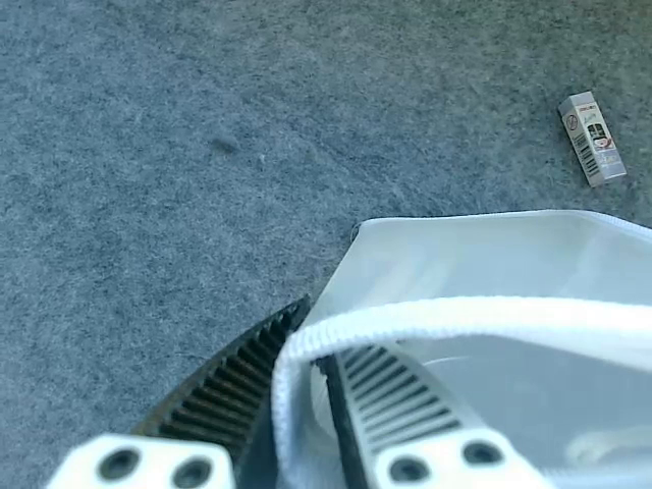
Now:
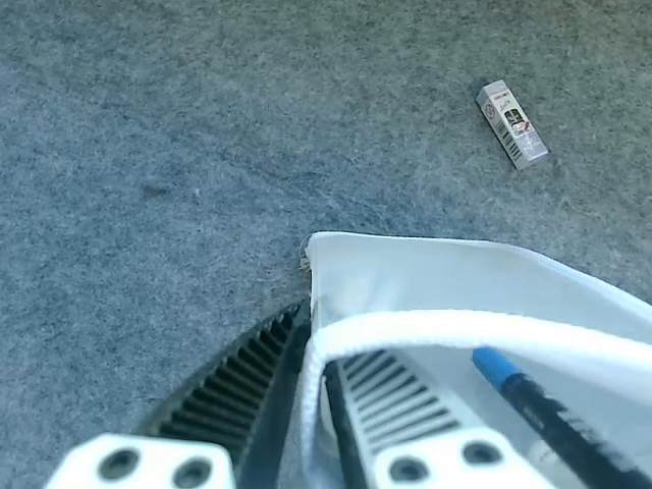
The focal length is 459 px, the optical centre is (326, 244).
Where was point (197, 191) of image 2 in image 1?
[262, 157]
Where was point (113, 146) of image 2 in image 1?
[185, 99]
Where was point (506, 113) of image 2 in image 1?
[590, 127]
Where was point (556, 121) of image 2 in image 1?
[637, 143]
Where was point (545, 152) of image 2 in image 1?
[623, 173]
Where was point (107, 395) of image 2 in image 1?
[149, 345]
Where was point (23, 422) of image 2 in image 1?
[64, 358]
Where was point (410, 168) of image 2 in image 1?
[480, 168]
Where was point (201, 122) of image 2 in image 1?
[275, 88]
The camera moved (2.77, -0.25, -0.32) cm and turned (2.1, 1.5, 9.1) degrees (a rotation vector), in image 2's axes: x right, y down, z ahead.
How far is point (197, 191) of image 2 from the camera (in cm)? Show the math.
Match in image 1: (262, 157)
Lens distortion: small
Corrected for the turn = (262, 157) rotated by (-2.1, -1.5, -9.1) degrees = (239, 186)
Disparity in x = 239 - 197 = 42 px
Pixels from centre = 239 - 326 = -87 px
Depth = (focal length · move right - pixels from centre · move ahead) / disparity = (459 · 2.77 - (-87) · (-0.32)) / 42 = (1271.43 - 27.84) / 42 = 1243.59 / 42 = 29.6 cm
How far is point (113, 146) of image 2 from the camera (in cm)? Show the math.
Match in image 1: (185, 99)
Lens distortion: small
Corrected for the turn = (185, 99) rotated by (-2.1, -1.5, -9.1) degrees = (153, 141)
Disparity in x = 153 - 113 = 40 px
Pixels from centre = 153 - 326 = -173 px
Depth = (focal length · move right - pixels from centre · move ahead) / disparity = (459 · 2.77 - (-173) · (-0.32)) / 40 = (1271.43 - 55.36) / 40 = 1216.07 / 40 = 30.4 cm
